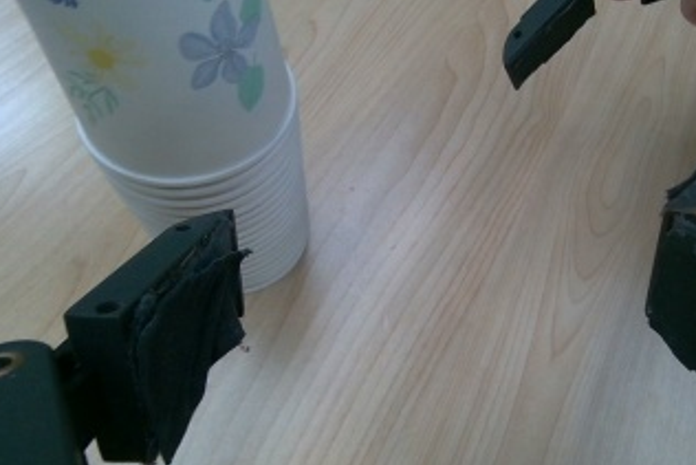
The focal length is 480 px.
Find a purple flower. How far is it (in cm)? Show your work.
Position in the image: (216, 51)
Opposite edges: (194, 71), (255, 20)
Span in the image = √((255 - 194)² + (71 - 20)²) = 80 px
True span ≈ 2.1 cm
Depth = focal length × true span / span in the image = 480 × 2.1 / 80 = 12.6 cm
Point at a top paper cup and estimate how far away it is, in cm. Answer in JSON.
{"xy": [157, 38], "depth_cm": 11.1}
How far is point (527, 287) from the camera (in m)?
0.247
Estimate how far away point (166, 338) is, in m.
0.070
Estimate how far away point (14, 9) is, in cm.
30.5
